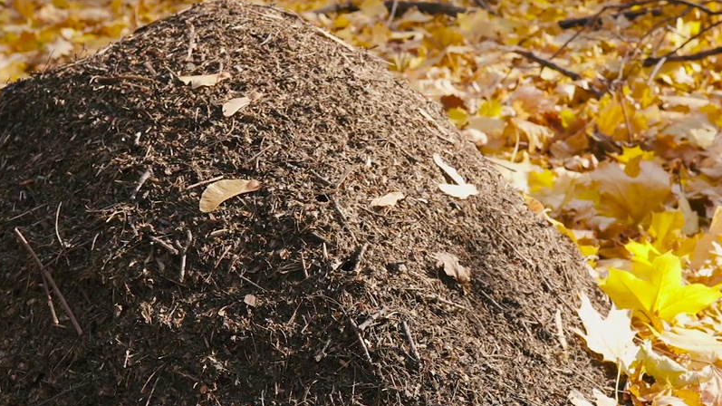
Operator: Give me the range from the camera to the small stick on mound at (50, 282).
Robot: Approximately 0.712 meters
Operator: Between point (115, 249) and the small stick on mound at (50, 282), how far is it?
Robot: Approximately 0.049 meters
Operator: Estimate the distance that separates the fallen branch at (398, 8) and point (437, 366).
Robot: Approximately 1.298 meters
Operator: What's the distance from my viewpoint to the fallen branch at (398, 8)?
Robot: Approximately 1.910 meters
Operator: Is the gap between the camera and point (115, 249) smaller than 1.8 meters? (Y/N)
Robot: Y
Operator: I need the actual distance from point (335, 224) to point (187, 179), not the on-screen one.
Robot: Approximately 0.107 meters
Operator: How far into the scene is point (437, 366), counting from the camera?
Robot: Approximately 0.706 meters
